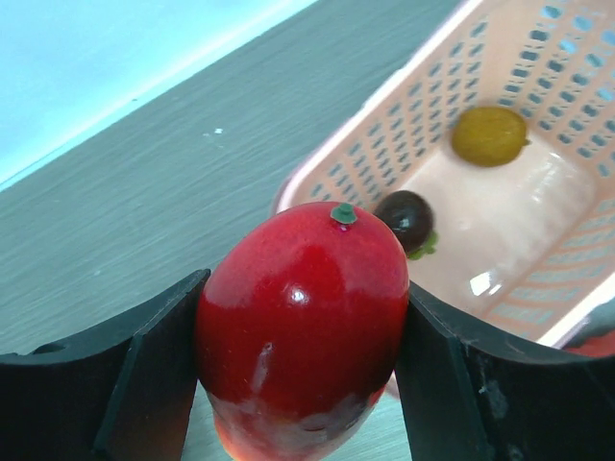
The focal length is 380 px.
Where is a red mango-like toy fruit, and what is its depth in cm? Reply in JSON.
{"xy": [303, 323], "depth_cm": 9.5}
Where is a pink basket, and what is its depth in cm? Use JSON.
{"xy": [501, 210], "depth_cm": 38.6}
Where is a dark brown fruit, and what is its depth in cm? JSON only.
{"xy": [405, 219], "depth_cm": 35.5}
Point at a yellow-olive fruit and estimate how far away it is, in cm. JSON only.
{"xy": [489, 134], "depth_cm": 36.2}
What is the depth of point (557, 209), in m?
0.372
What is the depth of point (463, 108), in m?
0.379
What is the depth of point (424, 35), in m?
0.450
